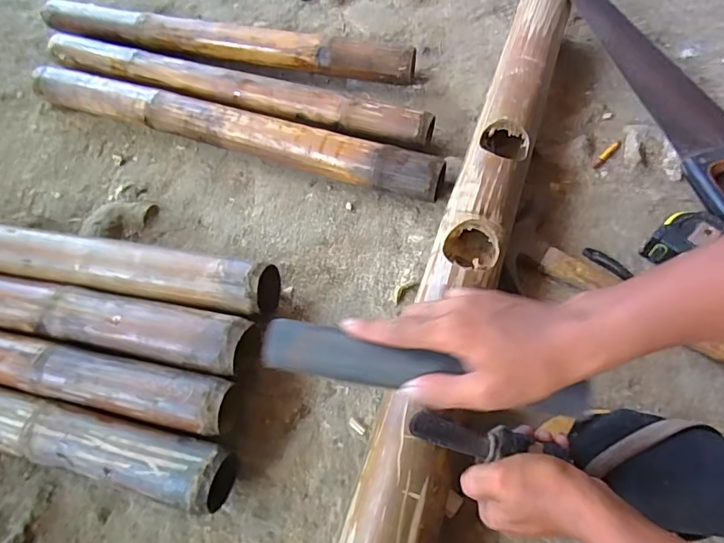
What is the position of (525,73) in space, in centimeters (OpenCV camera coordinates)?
(20.9, -25.2, 60.6)

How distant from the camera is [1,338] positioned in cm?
50.8

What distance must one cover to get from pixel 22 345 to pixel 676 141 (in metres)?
0.806

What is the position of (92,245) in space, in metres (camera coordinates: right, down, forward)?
(-0.308, -0.030, 0.543)

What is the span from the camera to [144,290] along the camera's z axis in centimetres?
51.8

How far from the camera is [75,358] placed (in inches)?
18.72

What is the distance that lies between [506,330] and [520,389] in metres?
0.038

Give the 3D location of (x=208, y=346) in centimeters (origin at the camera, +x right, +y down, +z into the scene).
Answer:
(-15.1, 7.4, 46.7)

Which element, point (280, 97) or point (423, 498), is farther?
point (280, 97)

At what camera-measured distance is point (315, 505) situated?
17.61 inches

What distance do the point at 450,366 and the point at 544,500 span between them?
0.124 m

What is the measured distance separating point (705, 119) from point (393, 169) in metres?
0.426

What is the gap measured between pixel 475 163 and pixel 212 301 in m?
0.332

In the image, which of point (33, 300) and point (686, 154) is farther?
point (686, 154)

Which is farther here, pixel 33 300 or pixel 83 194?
pixel 83 194

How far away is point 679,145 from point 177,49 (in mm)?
762

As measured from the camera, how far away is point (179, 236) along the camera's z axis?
625mm

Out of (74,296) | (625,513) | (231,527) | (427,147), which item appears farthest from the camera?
(427,147)

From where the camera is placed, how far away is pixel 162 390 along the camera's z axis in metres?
0.447

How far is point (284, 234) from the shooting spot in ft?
1.990

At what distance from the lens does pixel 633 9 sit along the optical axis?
0.819m

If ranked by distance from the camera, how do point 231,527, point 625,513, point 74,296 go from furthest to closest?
1. point 74,296
2. point 231,527
3. point 625,513

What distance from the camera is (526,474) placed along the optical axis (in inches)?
14.19
